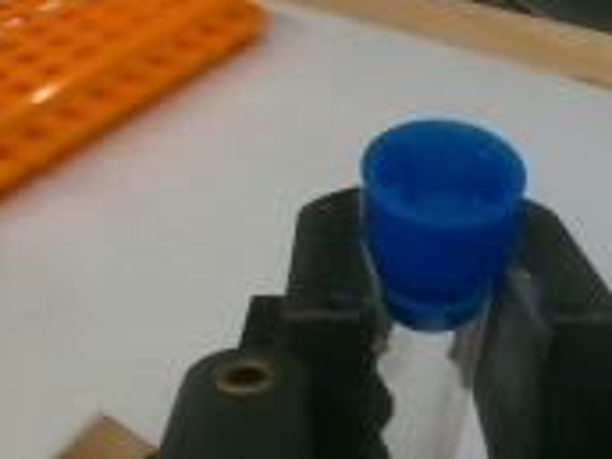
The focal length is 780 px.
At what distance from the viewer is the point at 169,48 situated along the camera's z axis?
1.520ft

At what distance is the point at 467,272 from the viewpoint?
0.08 metres

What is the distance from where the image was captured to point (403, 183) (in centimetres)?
8.5

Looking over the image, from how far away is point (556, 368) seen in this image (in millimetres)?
74

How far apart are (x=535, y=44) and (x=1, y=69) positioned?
340 millimetres

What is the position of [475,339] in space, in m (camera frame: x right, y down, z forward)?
(0.019, 0.013, 0.088)

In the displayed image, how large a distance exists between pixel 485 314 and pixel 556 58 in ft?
1.52

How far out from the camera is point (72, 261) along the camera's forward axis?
14.94 inches

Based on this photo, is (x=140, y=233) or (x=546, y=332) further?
(x=140, y=233)

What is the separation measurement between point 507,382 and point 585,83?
0.41 meters

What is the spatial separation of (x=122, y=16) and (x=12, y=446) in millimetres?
259

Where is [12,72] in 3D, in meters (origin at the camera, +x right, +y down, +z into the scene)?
(-0.157, -0.084, 0.421)

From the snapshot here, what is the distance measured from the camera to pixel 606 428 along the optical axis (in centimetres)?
7.2

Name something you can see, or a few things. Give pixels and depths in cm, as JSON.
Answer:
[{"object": "blue-capped test tube", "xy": [428, 325], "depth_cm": 8.5}]

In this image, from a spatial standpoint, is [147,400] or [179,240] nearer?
[147,400]

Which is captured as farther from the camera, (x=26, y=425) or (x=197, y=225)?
(x=197, y=225)

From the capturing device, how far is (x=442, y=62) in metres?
0.48

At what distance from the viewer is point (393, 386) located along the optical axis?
0.292ft
